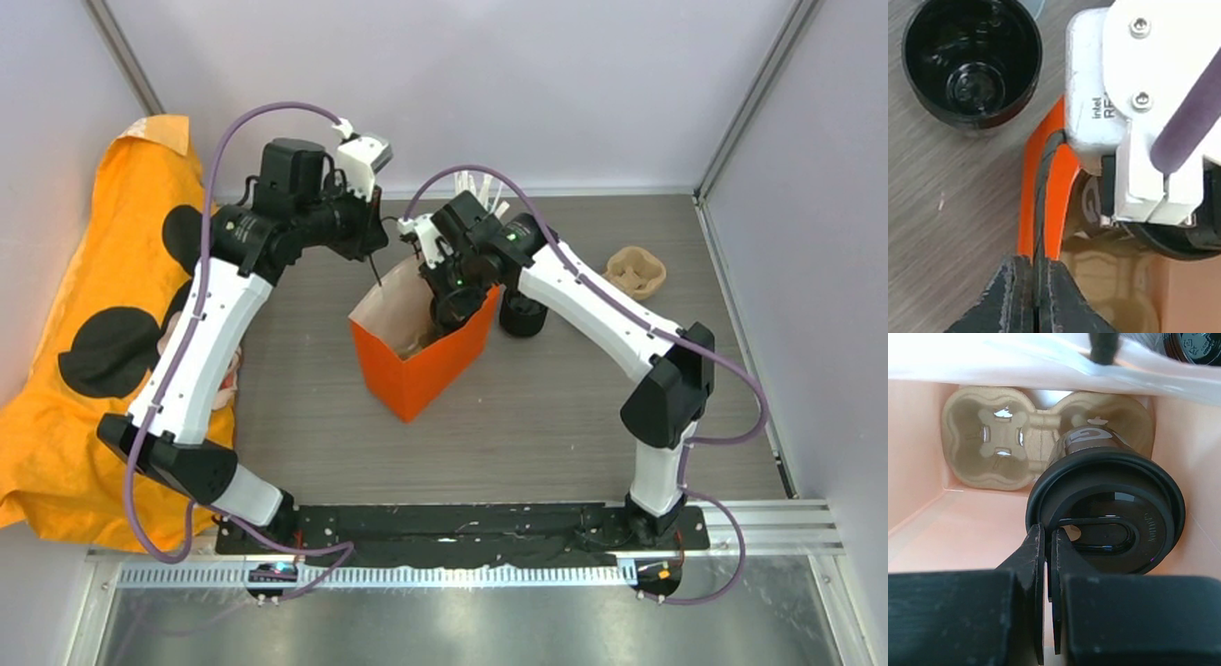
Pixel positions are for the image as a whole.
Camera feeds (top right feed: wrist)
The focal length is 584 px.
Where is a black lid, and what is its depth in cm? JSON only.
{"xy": [973, 55], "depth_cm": 44.4}
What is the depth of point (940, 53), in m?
0.422
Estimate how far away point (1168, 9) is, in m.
0.149
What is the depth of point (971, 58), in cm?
44.8
